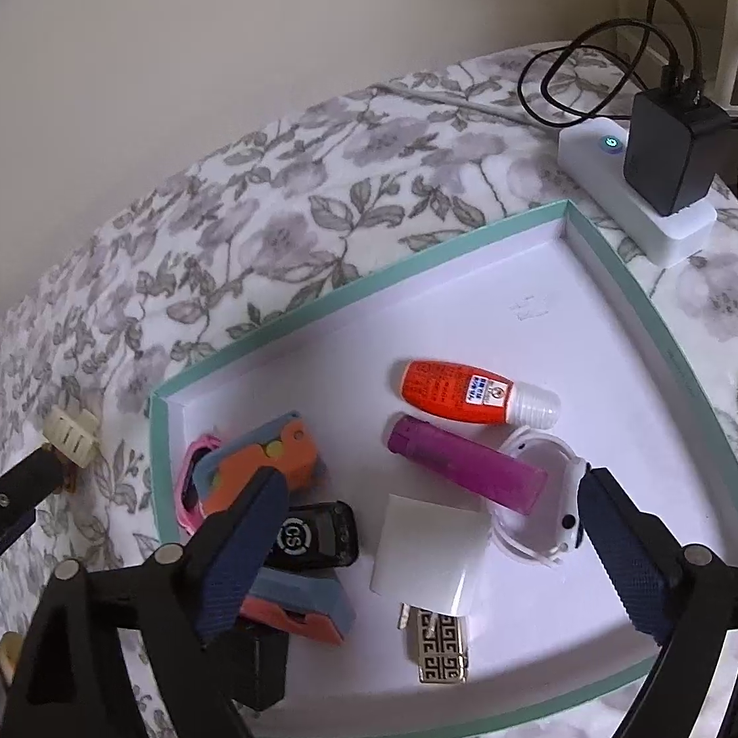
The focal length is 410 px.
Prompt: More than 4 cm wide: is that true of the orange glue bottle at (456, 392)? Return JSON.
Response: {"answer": false}

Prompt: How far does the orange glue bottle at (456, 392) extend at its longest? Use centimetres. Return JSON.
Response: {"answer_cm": 7.6}

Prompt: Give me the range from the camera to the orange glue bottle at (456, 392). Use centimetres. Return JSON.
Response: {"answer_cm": 18.8}

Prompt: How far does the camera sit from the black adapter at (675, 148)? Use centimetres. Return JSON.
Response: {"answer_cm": 15.0}

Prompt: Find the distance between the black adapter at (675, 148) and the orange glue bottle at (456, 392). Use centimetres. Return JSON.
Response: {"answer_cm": 16.3}

